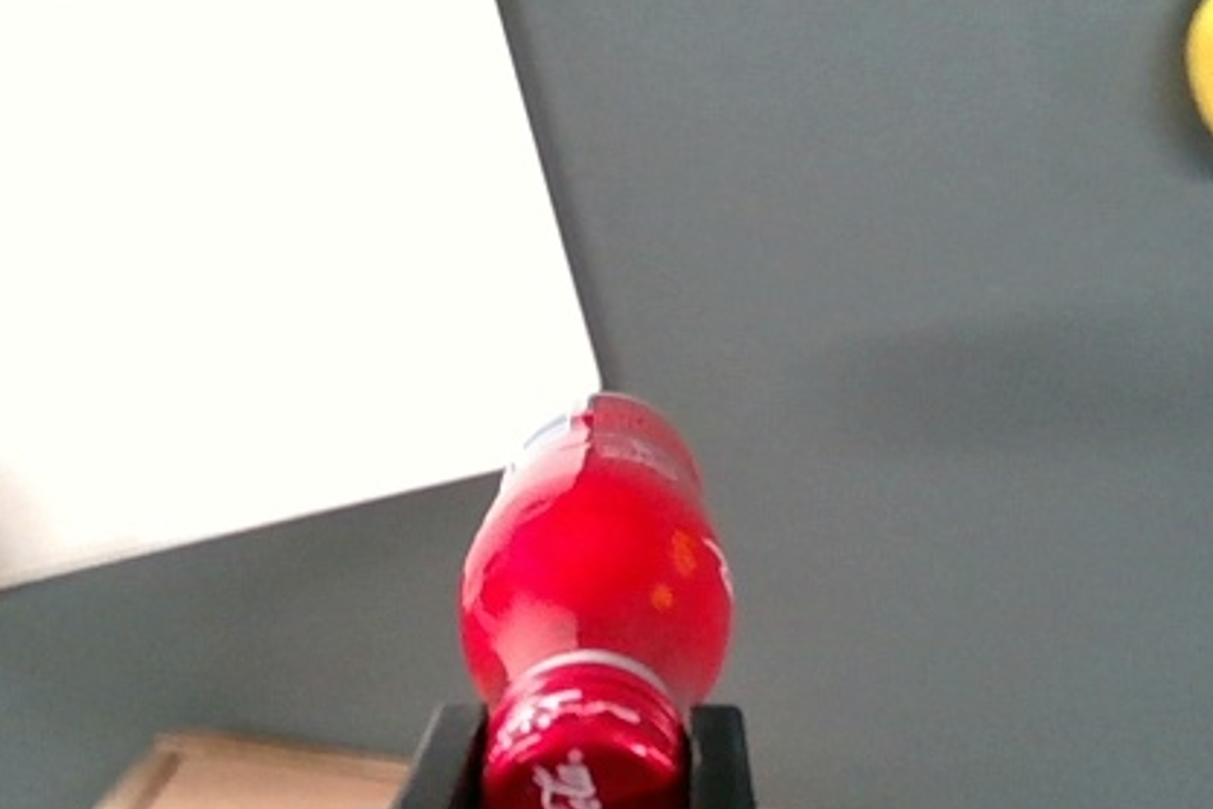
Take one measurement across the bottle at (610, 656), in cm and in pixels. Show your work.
True size ≈ 4.1 cm
Edges: (466, 656), (722, 656)
Size in pixels = 722 − 466 = 256 px
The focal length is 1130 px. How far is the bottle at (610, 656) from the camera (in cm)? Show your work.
Depth = focal length × true size / size in pixels = 1130 × 4.1 / 256 = 18.1 cm
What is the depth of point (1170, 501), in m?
0.51
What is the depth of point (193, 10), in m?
0.45
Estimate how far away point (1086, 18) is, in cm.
45.5
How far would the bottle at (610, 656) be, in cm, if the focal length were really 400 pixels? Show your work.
Depth = focal length × true size / size in pixels = 400 × 4.1 / 256 = 6.4 cm
